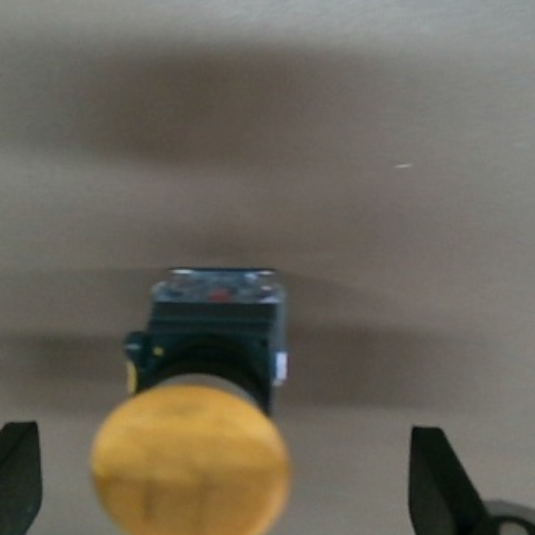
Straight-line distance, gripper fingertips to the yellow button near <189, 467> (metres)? 0.048 m
